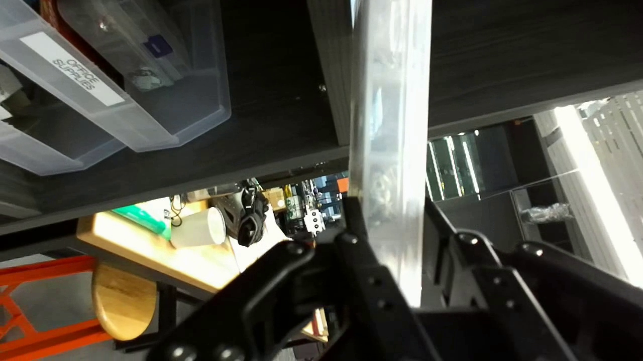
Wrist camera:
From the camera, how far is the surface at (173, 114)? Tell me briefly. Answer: 425 mm, roughly.
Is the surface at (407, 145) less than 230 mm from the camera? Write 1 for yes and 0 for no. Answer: 1
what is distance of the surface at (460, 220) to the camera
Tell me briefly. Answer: 5809 mm, roughly.
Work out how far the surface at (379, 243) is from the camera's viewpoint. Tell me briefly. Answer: About 153 mm.
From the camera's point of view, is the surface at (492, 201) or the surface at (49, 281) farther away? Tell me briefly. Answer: The surface at (492, 201), by depth.
